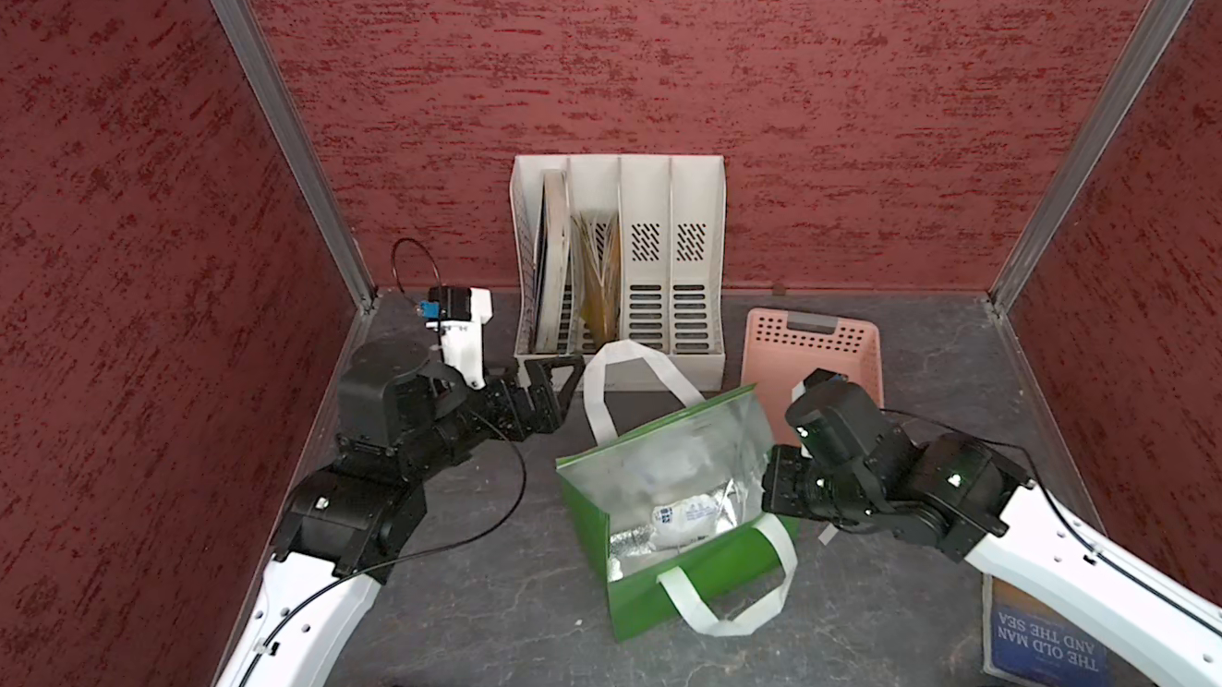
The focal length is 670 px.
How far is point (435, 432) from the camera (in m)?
0.550
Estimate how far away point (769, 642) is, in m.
0.848
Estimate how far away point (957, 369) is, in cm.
113.4
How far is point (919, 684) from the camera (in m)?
0.818
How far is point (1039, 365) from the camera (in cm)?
117.1
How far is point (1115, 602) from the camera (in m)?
0.432
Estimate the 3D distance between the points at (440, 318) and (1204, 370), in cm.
89.0
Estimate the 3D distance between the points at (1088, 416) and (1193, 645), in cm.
71.6
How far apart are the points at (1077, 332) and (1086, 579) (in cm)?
75.7
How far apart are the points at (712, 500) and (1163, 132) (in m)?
0.778
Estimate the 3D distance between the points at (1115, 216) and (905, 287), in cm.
35.7
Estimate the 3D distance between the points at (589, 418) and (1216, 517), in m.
0.758
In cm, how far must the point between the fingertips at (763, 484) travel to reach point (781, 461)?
10.8
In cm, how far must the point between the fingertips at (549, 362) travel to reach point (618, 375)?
11.4
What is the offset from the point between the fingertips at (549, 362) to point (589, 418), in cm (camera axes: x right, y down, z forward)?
3.3, 6.6, 8.7
